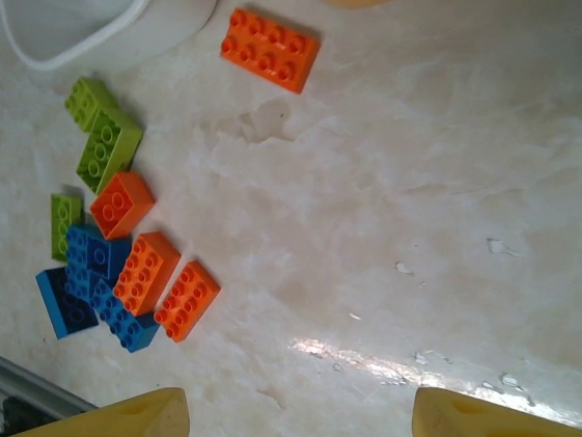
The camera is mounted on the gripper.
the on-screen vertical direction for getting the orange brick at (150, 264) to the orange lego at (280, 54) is up
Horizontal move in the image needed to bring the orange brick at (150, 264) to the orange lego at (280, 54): right.
